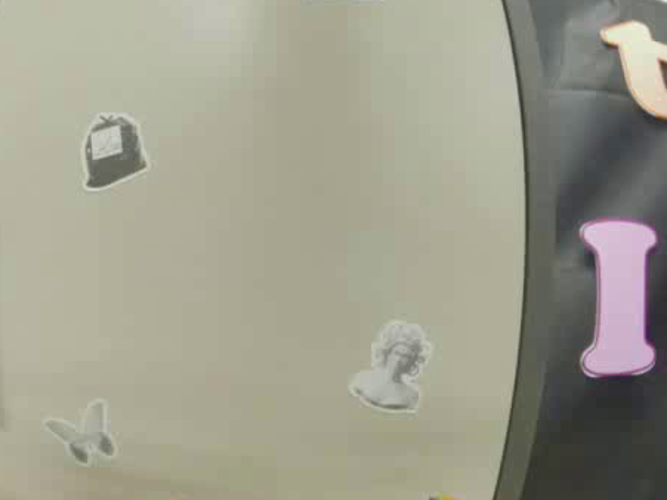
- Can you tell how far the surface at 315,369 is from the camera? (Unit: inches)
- About 8.9 inches
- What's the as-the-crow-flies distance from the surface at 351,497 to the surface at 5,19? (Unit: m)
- About 0.433 metres
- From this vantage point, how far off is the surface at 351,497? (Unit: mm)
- About 222 millimetres
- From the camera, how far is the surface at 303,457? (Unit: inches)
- About 8.8 inches
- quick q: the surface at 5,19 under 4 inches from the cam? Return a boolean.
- False
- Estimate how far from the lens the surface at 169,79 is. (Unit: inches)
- About 9.5 inches
